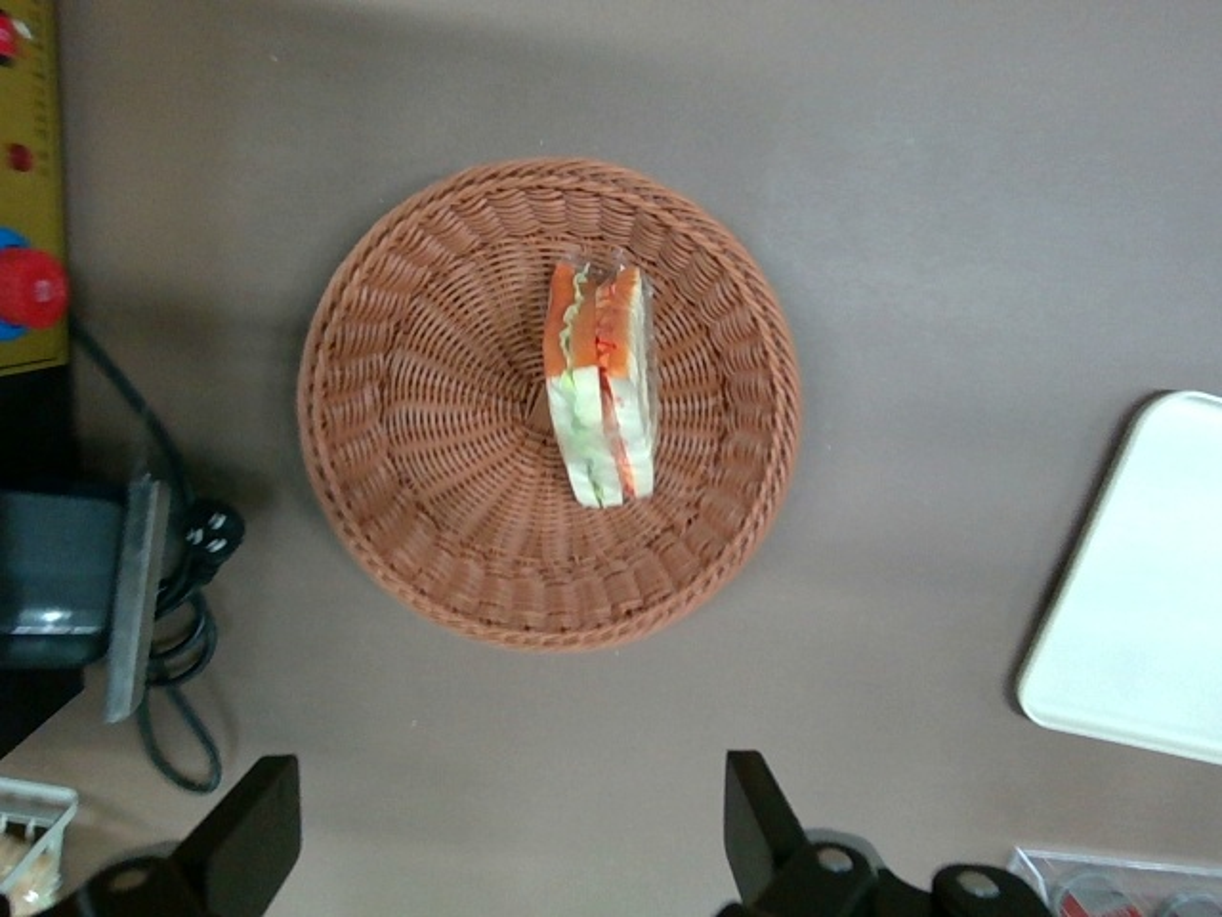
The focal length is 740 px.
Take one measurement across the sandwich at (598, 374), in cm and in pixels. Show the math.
Real span ≈ 14.3 cm
Edge pixels: (593, 268), (605, 505)
Span in the image = √((605 - 593)² + (505 - 268)²) = 237 px
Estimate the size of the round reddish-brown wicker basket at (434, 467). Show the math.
Real span ≈ 29.0 cm
Edge pixels: (298, 404), (799, 404)
Span in the image = 799 - 298 = 501 px
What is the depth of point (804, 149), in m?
0.449
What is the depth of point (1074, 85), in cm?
44.8
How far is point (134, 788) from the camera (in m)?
0.540
